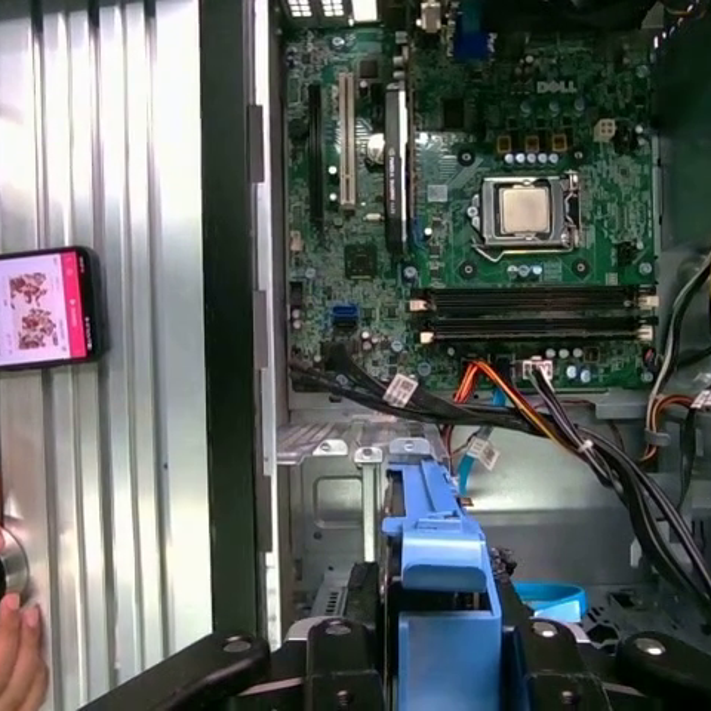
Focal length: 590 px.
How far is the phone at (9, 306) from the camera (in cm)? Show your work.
Real size ≈ 7.7 cm
Edge pixels: (5, 256), (15, 368)
Size in the image = √((15 - 5)² + (368 - 256)²) = 112 px
Depth = focal length × real size / size in the image = 590 × 7.7 / 112 = 40.6 cm
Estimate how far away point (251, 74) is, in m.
0.238
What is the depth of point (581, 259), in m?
0.391
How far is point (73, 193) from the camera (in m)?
0.410
